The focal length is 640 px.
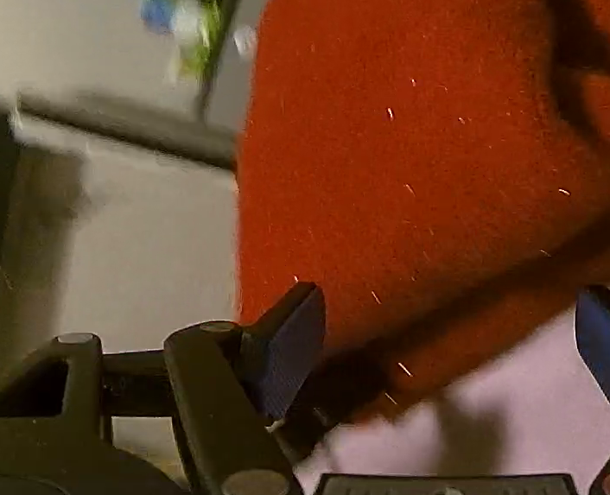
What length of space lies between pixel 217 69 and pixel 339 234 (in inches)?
49.86

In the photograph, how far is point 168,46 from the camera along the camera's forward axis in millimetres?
1684

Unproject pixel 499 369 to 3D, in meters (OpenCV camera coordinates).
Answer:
(0.064, 0.043, 0.210)

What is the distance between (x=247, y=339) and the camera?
0.11 metres

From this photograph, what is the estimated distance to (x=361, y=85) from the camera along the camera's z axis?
19.7cm

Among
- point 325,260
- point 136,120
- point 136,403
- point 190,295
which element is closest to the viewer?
point 136,403

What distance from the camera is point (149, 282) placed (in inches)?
77.77

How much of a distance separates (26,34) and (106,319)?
0.89 metres

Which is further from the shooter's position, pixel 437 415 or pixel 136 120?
pixel 136 120

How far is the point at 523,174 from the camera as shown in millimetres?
127

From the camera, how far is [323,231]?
20.5 centimetres

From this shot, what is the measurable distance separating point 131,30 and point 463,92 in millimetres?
1690

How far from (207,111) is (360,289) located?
50.58 inches

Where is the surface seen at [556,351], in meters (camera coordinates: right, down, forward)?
(0.074, 0.033, 0.183)

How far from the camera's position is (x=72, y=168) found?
1.82 meters

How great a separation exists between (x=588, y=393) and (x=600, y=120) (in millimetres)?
86

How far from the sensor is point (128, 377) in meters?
0.09

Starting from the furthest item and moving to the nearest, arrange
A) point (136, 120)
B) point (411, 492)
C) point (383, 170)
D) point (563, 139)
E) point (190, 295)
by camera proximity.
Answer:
point (190, 295) > point (136, 120) > point (383, 170) > point (563, 139) > point (411, 492)

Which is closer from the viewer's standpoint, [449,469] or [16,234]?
[449,469]

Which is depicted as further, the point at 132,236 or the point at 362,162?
the point at 132,236

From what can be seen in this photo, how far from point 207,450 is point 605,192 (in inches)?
3.64

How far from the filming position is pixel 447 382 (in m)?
0.22

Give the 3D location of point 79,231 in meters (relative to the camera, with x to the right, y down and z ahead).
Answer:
(-0.691, -0.027, 1.888)
